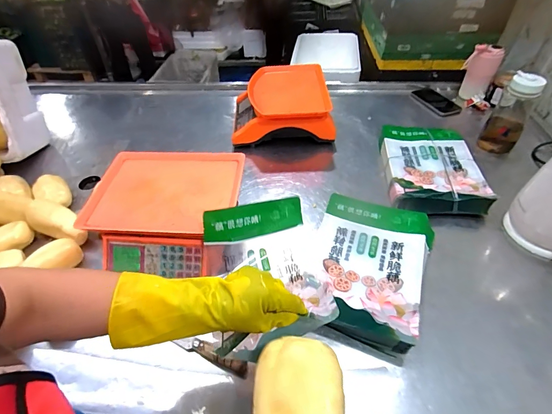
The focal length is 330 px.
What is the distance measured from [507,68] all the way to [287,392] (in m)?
1.307

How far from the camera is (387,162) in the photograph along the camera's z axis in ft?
2.822

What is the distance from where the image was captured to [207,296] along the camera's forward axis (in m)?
0.398

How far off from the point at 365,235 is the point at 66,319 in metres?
0.539

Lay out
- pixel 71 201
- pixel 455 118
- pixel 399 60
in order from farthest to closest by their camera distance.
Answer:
pixel 399 60, pixel 455 118, pixel 71 201

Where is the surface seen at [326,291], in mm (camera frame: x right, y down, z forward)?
(73, 125, 494)

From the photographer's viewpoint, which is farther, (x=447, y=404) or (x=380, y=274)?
(x=380, y=274)

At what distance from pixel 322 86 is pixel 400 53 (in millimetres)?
583

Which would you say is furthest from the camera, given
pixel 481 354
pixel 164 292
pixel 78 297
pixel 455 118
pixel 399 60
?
pixel 399 60

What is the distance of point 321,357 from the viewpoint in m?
0.356

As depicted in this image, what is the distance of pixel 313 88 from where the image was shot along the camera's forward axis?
3.016ft

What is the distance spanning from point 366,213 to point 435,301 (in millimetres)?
212

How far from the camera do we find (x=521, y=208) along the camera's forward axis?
0.707m

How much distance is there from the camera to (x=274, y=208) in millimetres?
625

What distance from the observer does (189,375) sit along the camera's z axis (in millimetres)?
584

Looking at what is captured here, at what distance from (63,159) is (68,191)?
0.731 ft

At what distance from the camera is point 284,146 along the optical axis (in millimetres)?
974

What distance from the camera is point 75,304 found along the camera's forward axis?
0.339 meters

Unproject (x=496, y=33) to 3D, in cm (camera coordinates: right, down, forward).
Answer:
(78.7, -62.4, 124.1)

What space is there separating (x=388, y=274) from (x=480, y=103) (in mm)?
787

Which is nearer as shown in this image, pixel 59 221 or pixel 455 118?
pixel 59 221

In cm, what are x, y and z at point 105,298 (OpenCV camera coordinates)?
(-19.2, 10.3, 35.8)

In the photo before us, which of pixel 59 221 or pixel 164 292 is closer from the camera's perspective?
pixel 164 292
